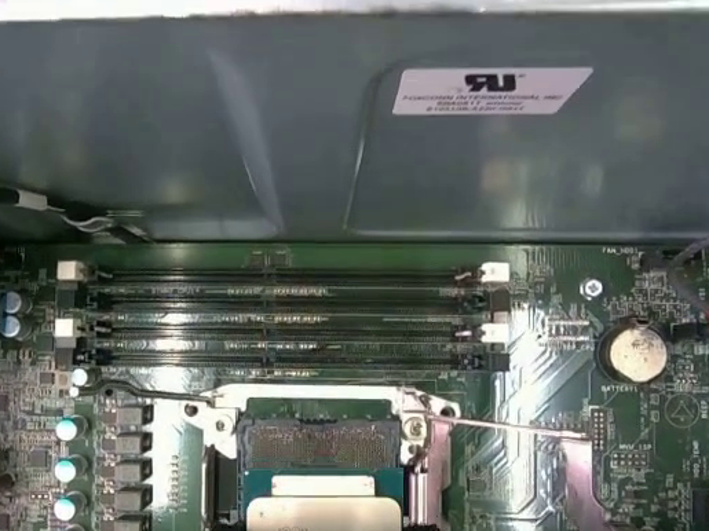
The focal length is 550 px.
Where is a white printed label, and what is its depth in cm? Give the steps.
Position in the image: (428, 90)
Endpoints: (398, 91), (574, 91)
Size in the image = 574 - 398 = 176 px
True size ≈ 3.1 cm
Distance = focal length · true size / size in the image = 550 · 3.1 / 176 = 9.7 cm
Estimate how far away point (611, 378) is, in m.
0.199
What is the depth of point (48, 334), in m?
0.210
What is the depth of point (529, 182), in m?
0.142
